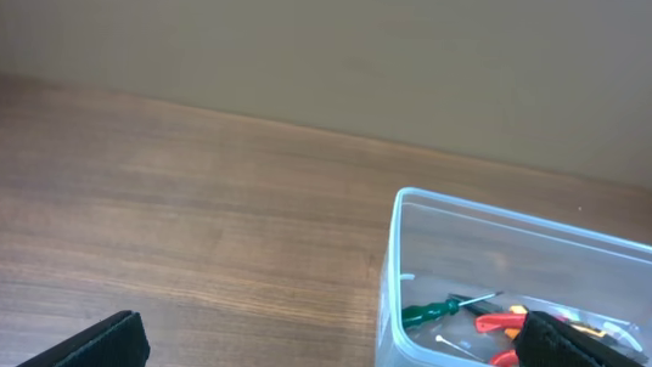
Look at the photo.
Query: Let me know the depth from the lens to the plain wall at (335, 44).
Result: About 59.0 centimeters
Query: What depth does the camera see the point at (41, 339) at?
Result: About 30.4 centimeters
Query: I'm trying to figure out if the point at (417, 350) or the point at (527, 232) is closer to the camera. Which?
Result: The point at (417, 350)
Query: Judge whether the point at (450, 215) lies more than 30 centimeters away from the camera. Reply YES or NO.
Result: YES
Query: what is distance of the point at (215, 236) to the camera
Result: About 42.7 centimeters
